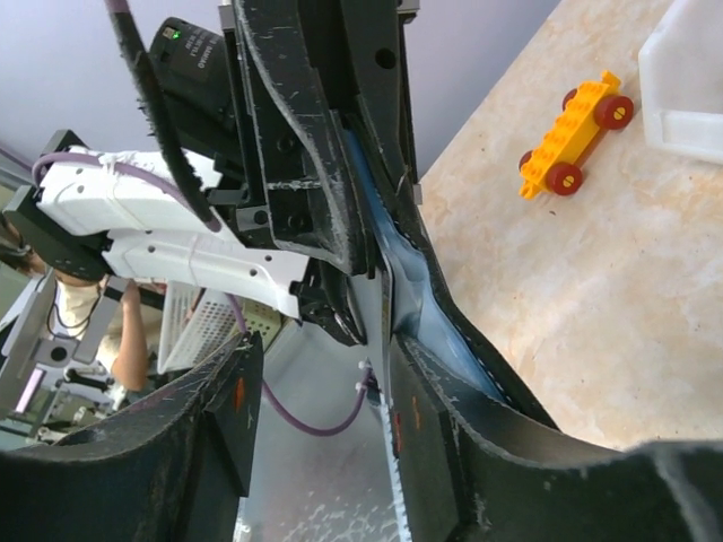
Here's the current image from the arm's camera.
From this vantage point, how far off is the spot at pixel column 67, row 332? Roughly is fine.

The spot at pixel column 67, row 332 sits about 742 mm away.

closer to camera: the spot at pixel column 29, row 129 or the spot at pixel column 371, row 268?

The spot at pixel column 371, row 268 is nearer.

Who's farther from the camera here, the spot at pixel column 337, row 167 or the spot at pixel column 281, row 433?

The spot at pixel column 281, row 433, it's more distant.

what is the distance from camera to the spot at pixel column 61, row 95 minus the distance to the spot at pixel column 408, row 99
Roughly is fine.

467 mm more distance.

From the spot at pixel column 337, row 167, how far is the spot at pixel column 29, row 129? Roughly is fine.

About 717 mm, straight-line.

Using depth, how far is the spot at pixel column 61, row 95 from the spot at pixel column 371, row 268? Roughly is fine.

roughly 695 mm

